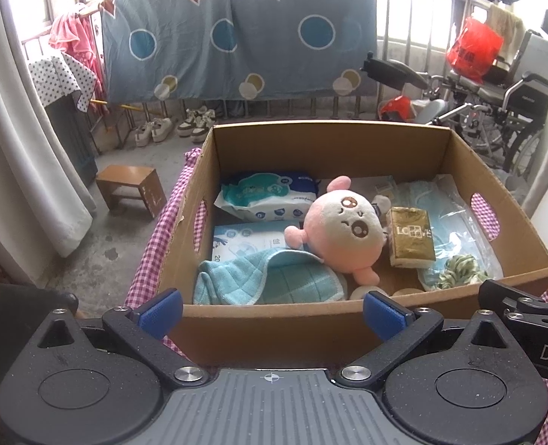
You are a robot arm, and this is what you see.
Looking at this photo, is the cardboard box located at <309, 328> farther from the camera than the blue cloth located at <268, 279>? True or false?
False
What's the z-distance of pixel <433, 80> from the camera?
About 111.6 centimeters
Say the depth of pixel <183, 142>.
About 155.2 centimeters
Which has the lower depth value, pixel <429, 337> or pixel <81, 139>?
Pixel <429, 337>
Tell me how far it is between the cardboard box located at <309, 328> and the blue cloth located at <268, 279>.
About 10.2 centimeters
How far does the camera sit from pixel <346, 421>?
About 4.3 centimeters
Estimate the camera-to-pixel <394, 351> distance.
About 6.6 centimeters
